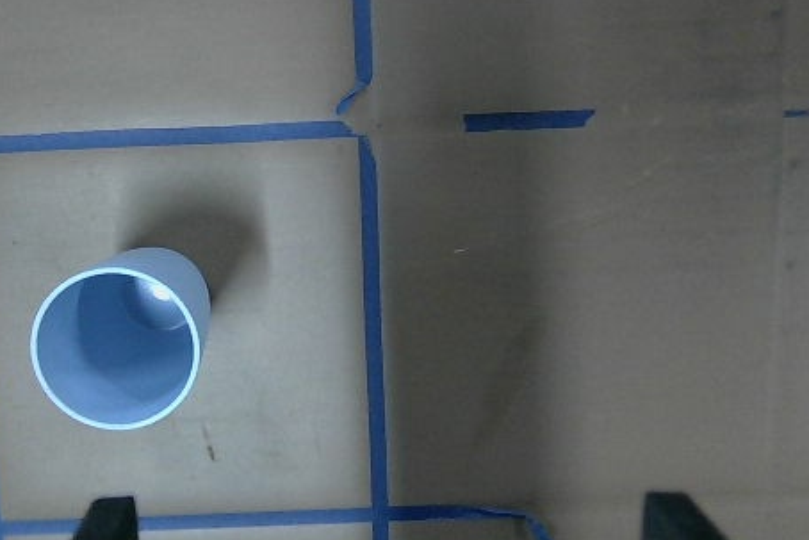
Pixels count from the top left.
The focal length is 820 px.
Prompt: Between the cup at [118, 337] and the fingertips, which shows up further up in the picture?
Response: The cup at [118, 337]

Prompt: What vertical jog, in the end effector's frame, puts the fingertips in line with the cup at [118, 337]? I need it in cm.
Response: 5 cm down

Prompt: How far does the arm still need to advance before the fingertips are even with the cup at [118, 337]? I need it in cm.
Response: 31 cm

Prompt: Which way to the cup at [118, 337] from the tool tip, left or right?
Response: Left

